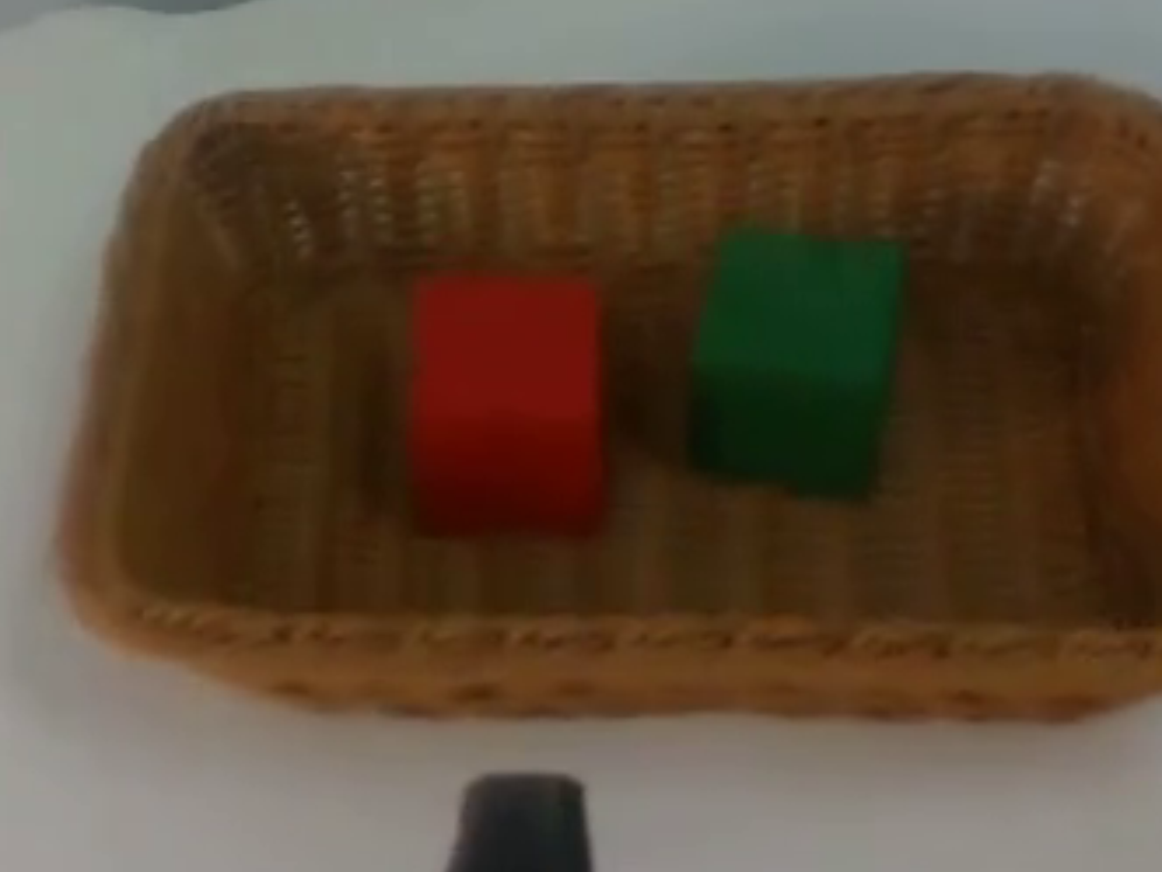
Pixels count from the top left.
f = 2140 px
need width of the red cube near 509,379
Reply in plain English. To grasp the red cube near 509,379, the gripper must open about 4.8 centimeters.
